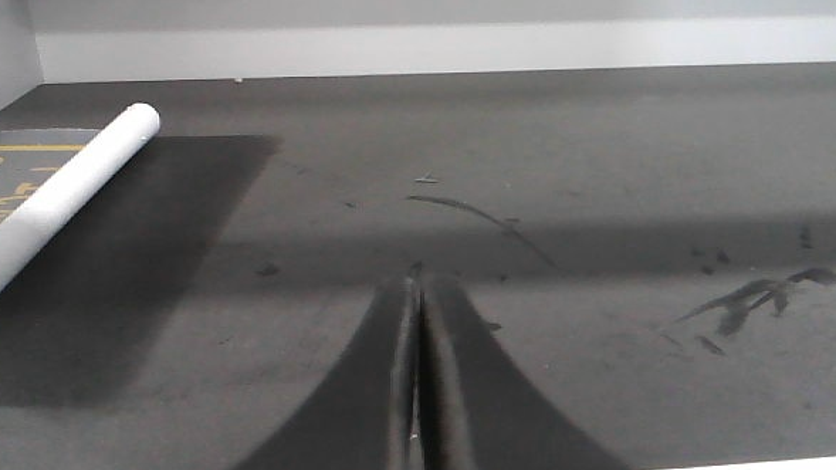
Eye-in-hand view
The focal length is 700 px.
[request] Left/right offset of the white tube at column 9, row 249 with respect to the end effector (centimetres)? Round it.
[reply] 24 left
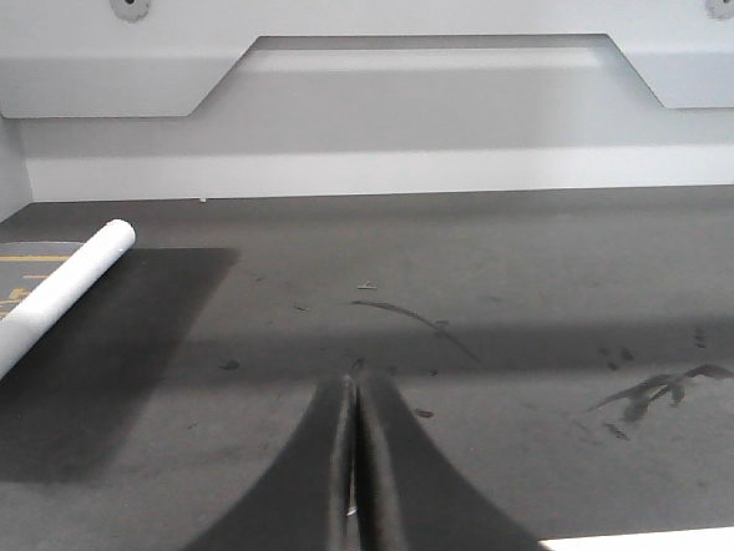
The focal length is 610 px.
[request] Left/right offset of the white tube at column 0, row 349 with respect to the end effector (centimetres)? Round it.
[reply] 26 left
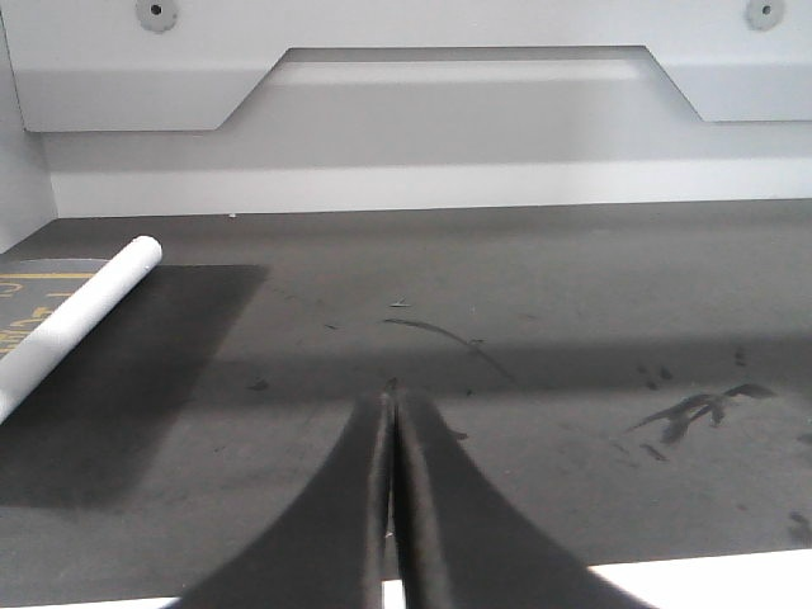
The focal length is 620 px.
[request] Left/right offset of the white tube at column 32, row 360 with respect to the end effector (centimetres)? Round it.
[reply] 26 left
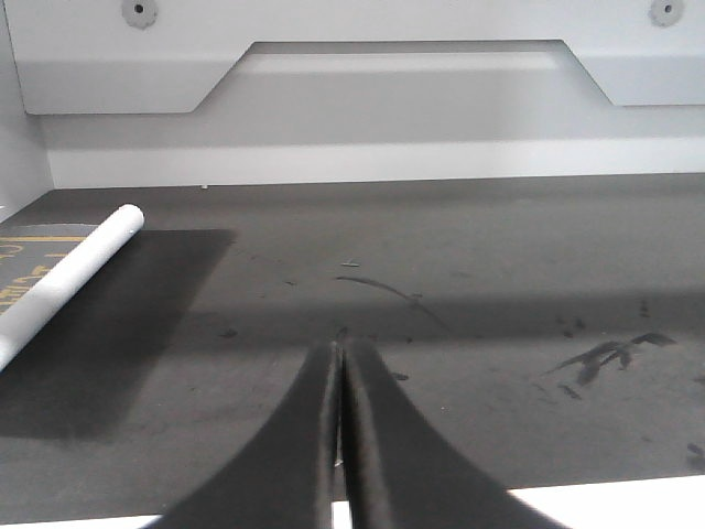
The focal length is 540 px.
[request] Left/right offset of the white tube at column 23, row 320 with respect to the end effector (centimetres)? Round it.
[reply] 23 left
